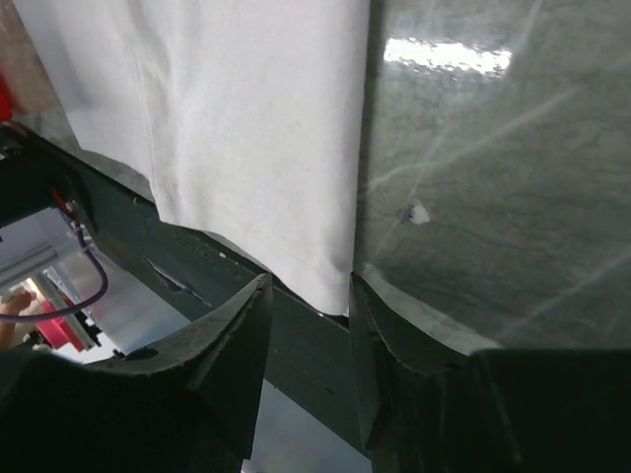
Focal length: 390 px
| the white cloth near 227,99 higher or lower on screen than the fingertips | higher |
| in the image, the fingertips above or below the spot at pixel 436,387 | above |
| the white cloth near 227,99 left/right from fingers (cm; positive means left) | 3 |
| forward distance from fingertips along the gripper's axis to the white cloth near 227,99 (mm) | 63 |
